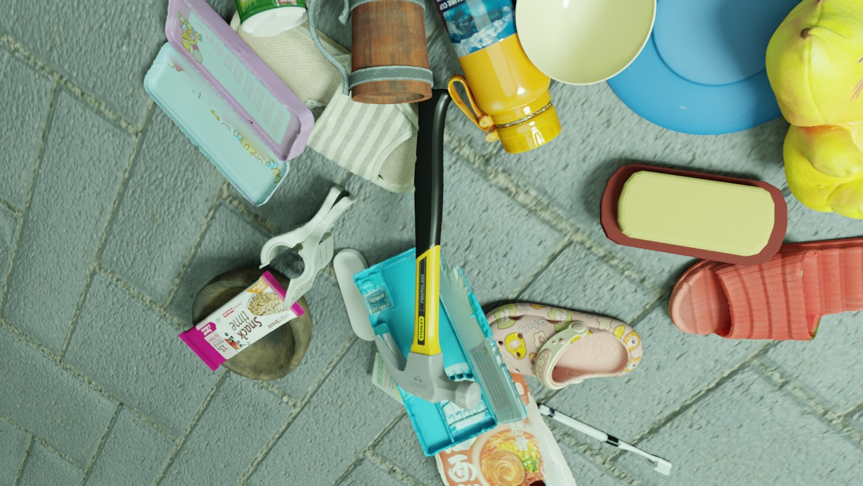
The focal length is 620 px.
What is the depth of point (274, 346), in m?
0.804
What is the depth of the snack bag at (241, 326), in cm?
79.3
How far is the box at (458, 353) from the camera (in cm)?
70.4
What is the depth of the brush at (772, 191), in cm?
61.1
